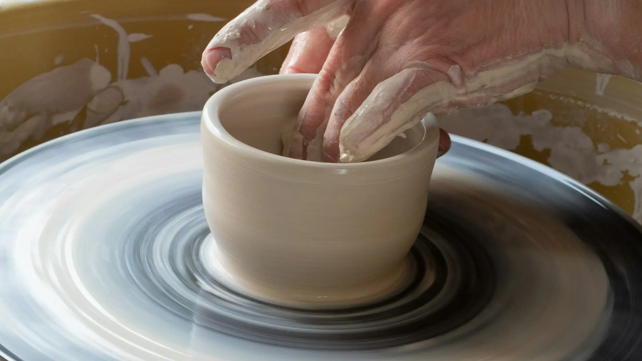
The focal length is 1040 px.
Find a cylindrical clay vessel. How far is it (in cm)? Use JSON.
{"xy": [307, 201], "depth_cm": 44.9}
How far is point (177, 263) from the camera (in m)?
0.504
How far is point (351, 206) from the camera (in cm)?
45.2
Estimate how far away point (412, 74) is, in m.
0.473
